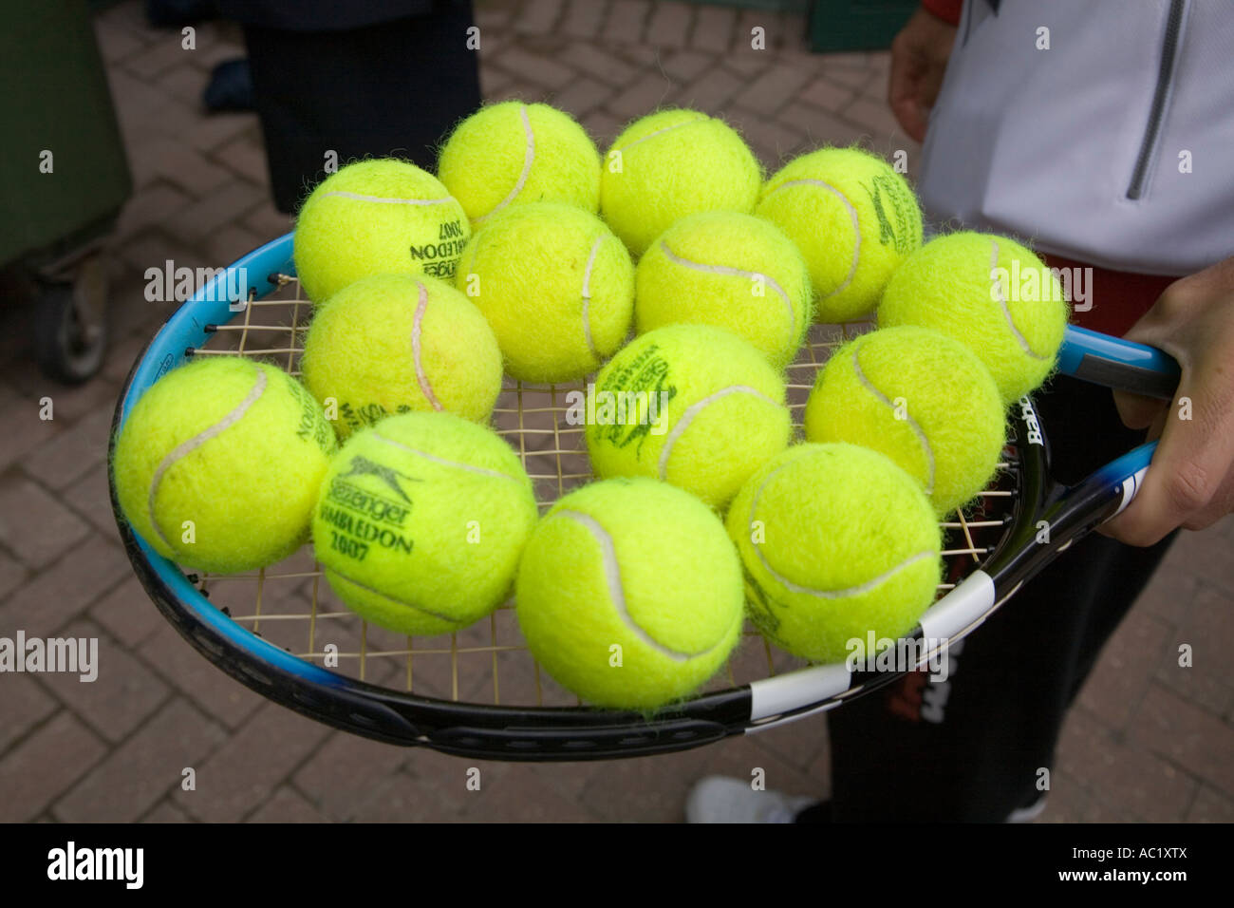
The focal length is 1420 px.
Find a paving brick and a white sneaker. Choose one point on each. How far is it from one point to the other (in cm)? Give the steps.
Paving brick: at (142, 767), depth: about 122.9 cm
White sneaker: at (740, 803), depth: about 123.7 cm
Difference across the image: about 52.0 cm
Depth difference = 123.7 - 122.9 = 0.8 cm
Distance = sqrt(difference across the image^2 + depth difference^2) = sqrt(52.0^2 + 0.8^2) = 52.0 cm
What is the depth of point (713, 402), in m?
0.79
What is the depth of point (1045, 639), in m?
1.01
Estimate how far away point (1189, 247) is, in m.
0.90
